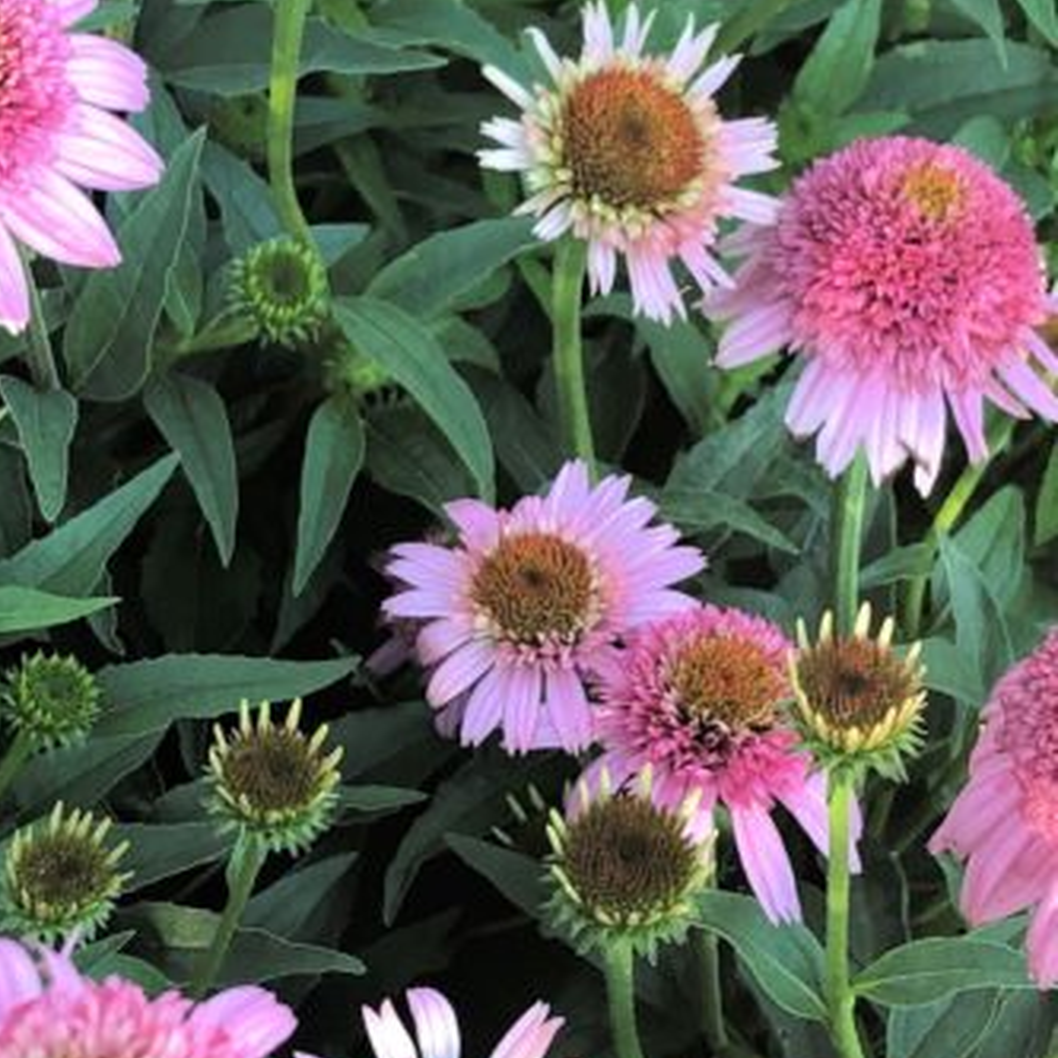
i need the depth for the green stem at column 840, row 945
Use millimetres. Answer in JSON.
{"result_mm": 549}
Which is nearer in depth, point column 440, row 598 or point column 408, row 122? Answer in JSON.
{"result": "point column 440, row 598"}
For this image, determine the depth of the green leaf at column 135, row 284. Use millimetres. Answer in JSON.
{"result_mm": 637}
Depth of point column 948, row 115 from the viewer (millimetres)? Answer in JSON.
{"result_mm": 760}
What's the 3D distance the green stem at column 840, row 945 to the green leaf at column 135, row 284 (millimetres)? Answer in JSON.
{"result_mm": 201}
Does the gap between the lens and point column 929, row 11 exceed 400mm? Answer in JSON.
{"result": true}
